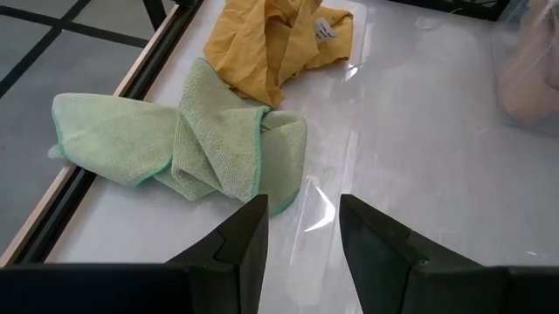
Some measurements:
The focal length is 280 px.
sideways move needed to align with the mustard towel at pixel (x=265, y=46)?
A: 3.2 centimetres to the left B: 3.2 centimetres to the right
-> A: 3.2 centimetres to the left
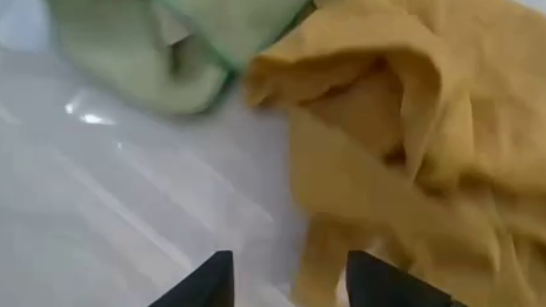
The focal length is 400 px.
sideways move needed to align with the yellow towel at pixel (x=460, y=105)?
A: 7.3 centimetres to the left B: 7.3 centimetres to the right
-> B: 7.3 centimetres to the right
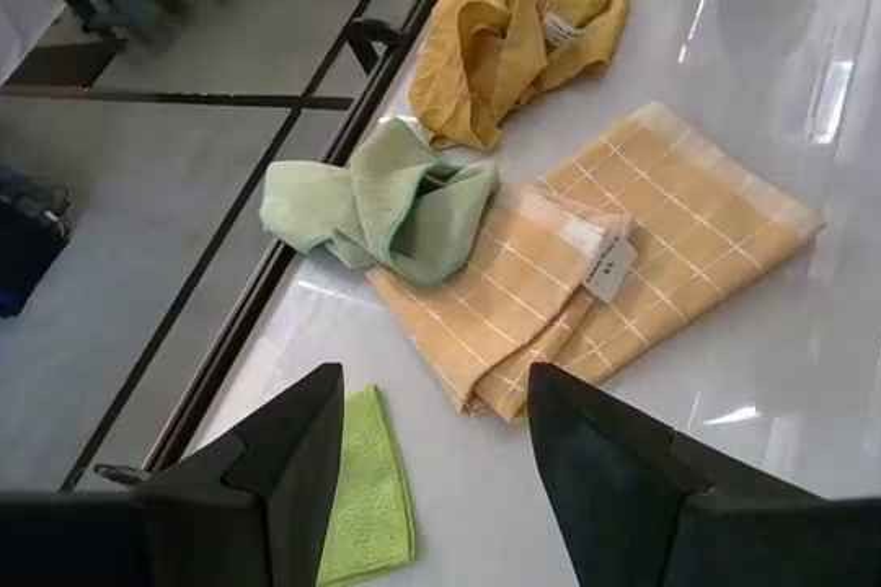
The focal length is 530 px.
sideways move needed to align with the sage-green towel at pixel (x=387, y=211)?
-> 1.7 centimetres to the left.
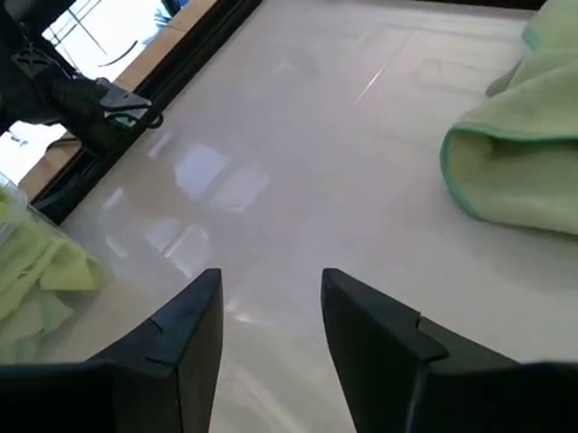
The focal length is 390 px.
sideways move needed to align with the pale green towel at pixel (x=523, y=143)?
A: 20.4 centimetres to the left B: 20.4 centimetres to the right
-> B: 20.4 centimetres to the right
